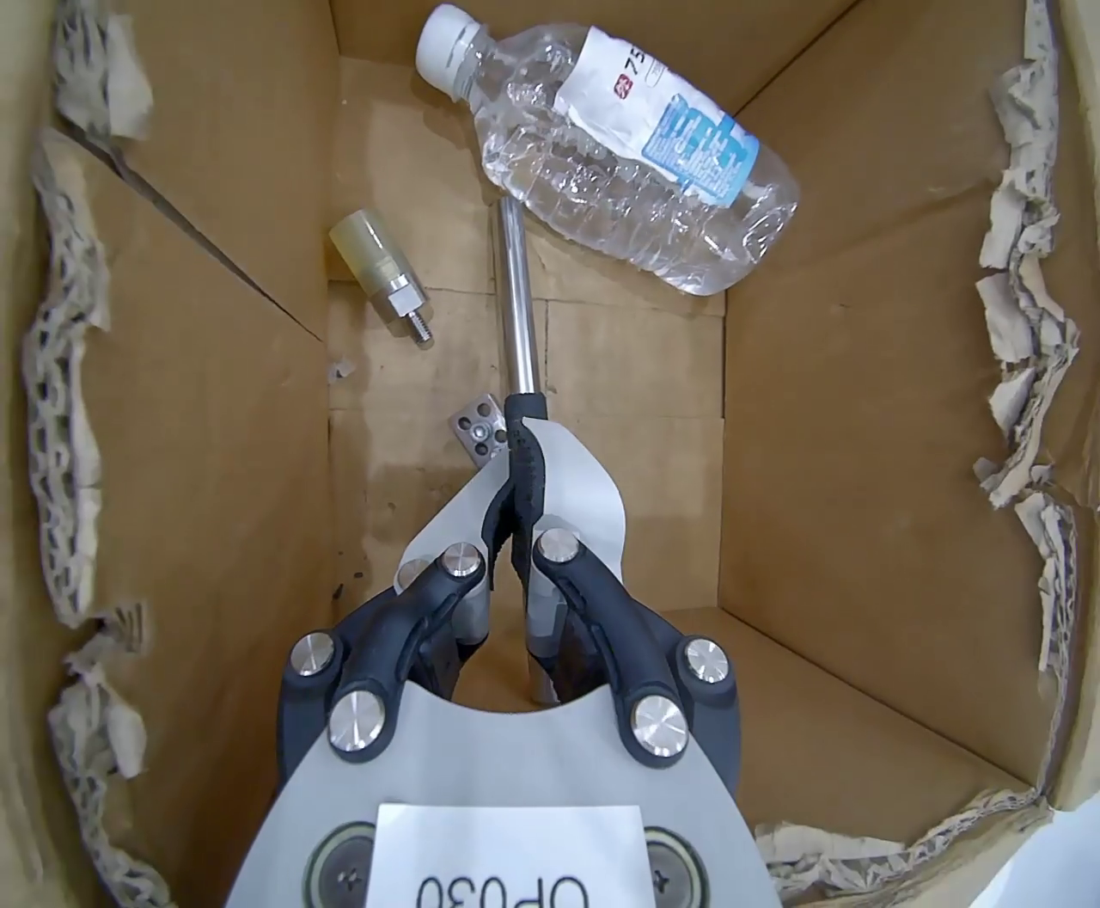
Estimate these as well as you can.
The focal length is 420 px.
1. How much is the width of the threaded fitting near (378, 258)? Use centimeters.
I'd estimate 2.3 cm.
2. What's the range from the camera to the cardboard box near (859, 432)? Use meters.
The camera is 0.160 m from the cardboard box near (859, 432).
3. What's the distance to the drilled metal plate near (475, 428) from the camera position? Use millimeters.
Roughly 202 mm.
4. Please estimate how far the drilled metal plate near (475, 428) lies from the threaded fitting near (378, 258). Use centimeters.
Best guess: 8.7 cm.
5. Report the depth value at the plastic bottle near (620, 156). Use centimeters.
Depth: 17.0 cm.
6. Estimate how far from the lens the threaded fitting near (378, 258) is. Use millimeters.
181 mm, roughly.
